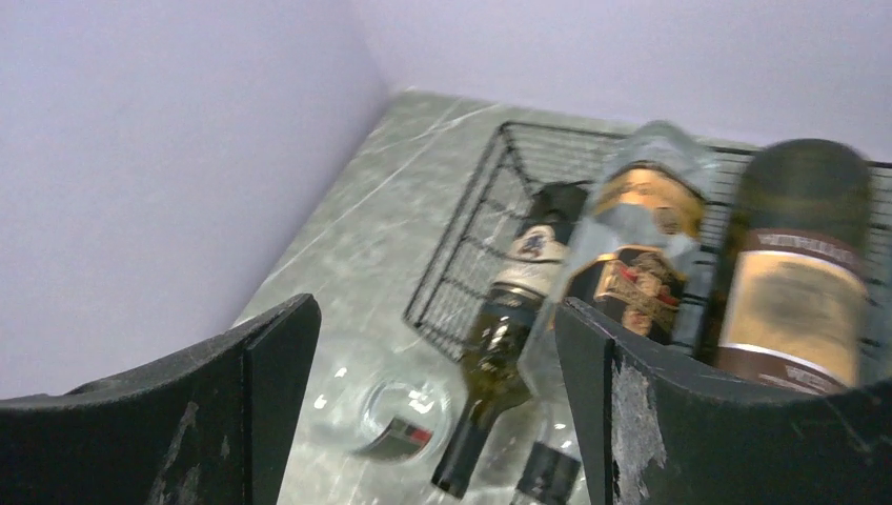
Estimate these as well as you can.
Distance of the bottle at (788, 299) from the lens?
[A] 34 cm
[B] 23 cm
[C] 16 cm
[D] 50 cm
[B]
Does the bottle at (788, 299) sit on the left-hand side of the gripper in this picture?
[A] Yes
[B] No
[B]
